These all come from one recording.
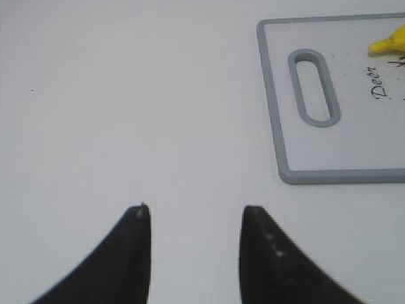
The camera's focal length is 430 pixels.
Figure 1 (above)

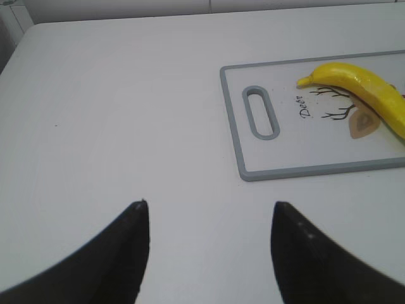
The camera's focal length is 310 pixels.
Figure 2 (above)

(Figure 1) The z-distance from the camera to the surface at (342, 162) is 39.5 centimetres.
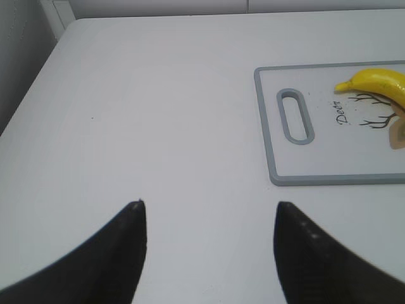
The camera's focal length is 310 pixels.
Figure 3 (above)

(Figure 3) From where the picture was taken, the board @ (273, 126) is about 43.9 centimetres away.
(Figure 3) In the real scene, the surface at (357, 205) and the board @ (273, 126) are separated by 14.6 centimetres, point to point.
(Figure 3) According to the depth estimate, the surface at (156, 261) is 33.4 centimetres from the camera.
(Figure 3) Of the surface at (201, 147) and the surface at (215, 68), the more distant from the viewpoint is the surface at (215, 68).
